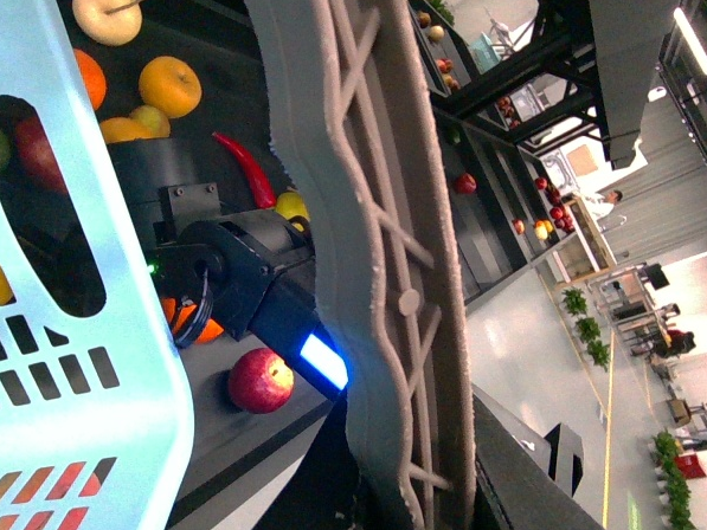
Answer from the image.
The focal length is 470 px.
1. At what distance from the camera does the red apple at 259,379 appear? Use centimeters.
55.2cm
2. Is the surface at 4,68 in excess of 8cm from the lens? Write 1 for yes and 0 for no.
1
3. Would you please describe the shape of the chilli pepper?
Long, thin and slightly curved
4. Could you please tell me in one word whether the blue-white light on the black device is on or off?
On
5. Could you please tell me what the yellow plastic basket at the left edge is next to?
The basket is actually pale blue; it's beside the fruit.
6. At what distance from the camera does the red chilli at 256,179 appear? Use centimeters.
75.5cm
